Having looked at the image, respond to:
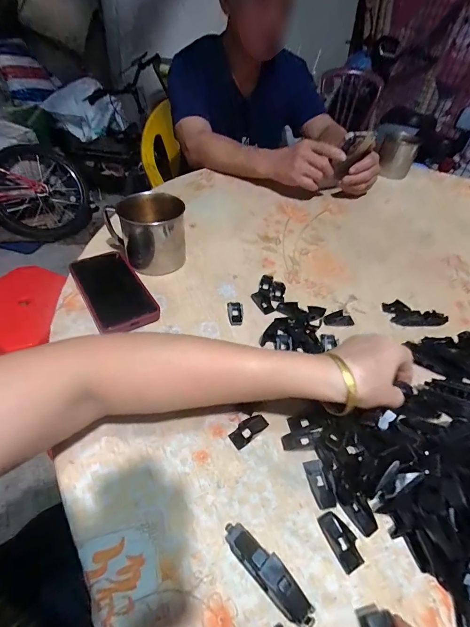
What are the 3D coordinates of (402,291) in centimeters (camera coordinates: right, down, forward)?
(27.0, -3.6, 52.5)

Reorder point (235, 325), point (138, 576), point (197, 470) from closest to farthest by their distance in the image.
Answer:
point (138, 576)
point (197, 470)
point (235, 325)

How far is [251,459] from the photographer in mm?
315

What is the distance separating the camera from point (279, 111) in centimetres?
117.7

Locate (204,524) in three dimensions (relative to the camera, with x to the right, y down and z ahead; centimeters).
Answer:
(-2.6, 17.8, 27.5)

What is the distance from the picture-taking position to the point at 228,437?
1.075 ft

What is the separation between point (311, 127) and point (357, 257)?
22.75 inches

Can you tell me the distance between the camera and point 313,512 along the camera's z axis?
0.286m

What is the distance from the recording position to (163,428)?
329 mm

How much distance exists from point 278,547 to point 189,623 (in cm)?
8.2

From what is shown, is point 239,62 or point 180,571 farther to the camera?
point 239,62

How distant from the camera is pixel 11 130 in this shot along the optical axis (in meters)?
1.458

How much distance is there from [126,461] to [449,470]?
29.7 centimetres

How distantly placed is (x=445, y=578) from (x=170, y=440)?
0.828 feet

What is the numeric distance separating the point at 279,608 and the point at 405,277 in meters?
0.492

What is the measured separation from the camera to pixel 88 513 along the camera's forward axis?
0.883 feet

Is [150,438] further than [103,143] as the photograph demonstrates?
No

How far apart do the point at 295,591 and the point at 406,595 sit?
94mm

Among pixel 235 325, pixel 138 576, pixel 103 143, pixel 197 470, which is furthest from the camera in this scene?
pixel 103 143

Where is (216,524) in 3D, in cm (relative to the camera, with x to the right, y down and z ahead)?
(-1.6, 17.9, 27.5)

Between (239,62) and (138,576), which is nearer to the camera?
(138,576)

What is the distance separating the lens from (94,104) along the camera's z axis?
6.127ft

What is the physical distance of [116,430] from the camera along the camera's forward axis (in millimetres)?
320
